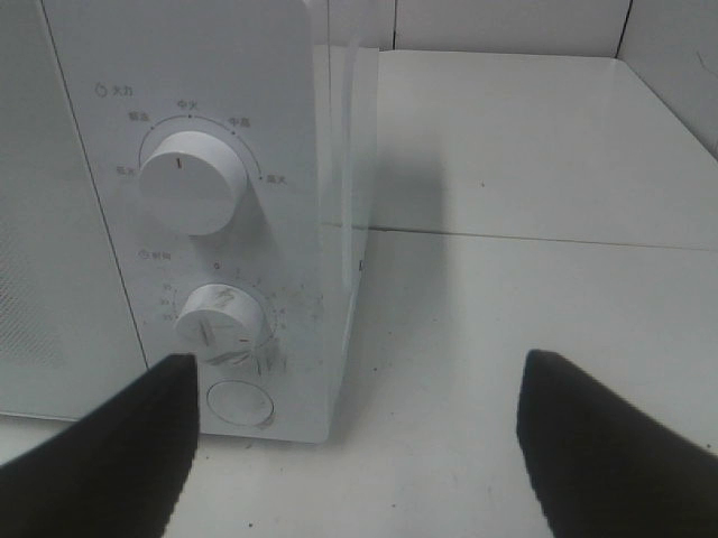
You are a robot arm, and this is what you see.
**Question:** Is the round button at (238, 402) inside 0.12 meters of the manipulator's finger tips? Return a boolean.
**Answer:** false

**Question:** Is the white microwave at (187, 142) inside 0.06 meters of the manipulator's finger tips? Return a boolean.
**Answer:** false

